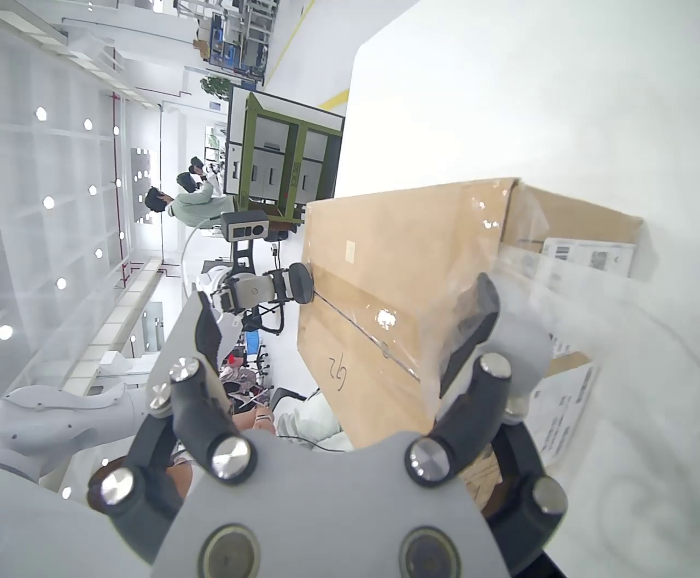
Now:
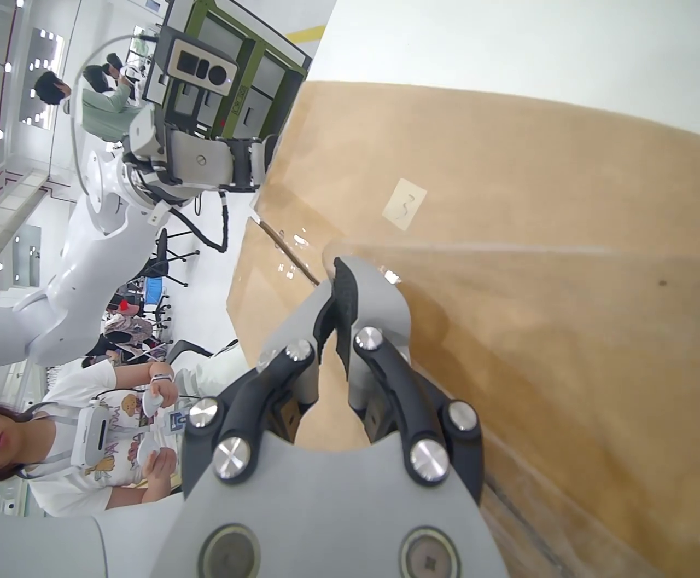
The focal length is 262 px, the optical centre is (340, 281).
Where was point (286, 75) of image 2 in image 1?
[329, 139]
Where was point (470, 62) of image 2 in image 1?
[454, 141]
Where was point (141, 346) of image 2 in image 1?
[248, 393]
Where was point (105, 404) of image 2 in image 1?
hidden
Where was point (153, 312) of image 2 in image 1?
[254, 361]
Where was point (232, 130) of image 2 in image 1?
[294, 199]
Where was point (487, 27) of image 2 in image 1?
[461, 110]
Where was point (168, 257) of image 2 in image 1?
[260, 311]
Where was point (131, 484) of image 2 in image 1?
hidden
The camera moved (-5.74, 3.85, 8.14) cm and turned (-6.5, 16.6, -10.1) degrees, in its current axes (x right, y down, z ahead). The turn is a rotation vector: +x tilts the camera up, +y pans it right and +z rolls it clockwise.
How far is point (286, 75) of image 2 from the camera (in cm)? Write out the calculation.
In image 1: (329, 139)
Lens distortion: too large to triangulate
Depth ≈ 159.4 cm
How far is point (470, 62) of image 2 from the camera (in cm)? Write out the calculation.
In image 1: (454, 141)
Lens distortion: too large to triangulate
Depth ≈ 26.8 cm
